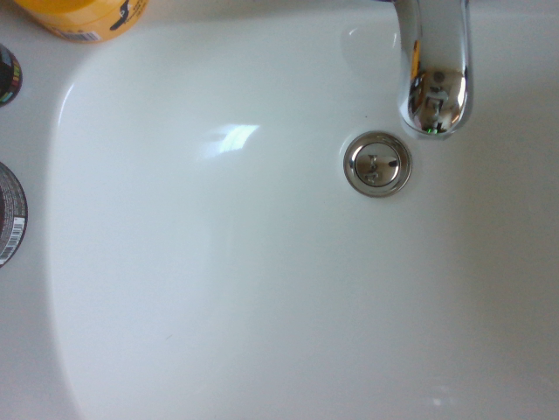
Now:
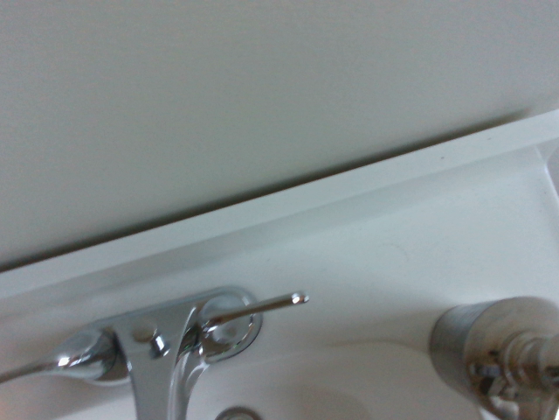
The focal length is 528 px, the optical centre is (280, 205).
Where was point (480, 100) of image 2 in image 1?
out of view
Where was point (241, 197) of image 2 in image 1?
out of view
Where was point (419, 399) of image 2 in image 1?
out of view
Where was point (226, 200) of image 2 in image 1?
out of view
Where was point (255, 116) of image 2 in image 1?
out of view
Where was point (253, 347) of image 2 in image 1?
out of view
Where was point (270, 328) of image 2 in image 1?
out of view
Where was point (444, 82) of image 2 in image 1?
out of view
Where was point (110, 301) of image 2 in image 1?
out of view
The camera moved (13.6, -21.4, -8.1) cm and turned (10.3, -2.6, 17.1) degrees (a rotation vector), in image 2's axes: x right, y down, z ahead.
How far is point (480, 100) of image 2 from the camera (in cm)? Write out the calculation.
Same point in image 1: out of view, so can't triangulate
Depth by eye ≈ 29.6 cm
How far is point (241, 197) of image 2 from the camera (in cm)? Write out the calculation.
Same point in image 1: out of view, so can't triangulate
Depth by eye ≈ 34.2 cm
